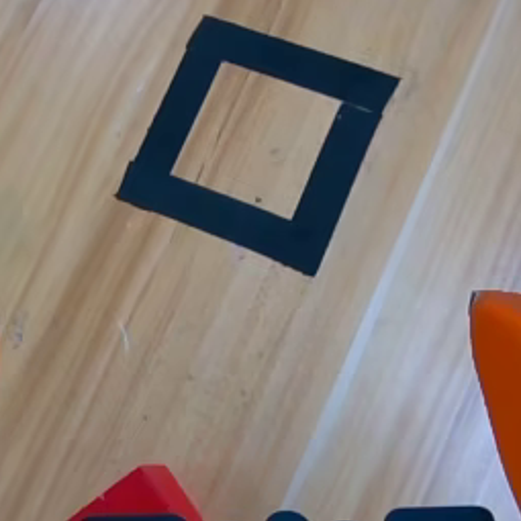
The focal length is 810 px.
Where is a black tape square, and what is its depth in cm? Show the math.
Location: (297, 240)
Endpoints: (218, 236), (295, 44)
Apparent size = √((295 − 218)² + (236 − 44)²) = 207 px
Physical size ≈ 10.1 cm
Depth = focal length × physical size ÷ apparent size = 810 × 10.1 ÷ 207 = 39.5 cm
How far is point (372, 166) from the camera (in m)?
0.364
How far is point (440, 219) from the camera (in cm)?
35.2
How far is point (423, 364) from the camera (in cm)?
34.0
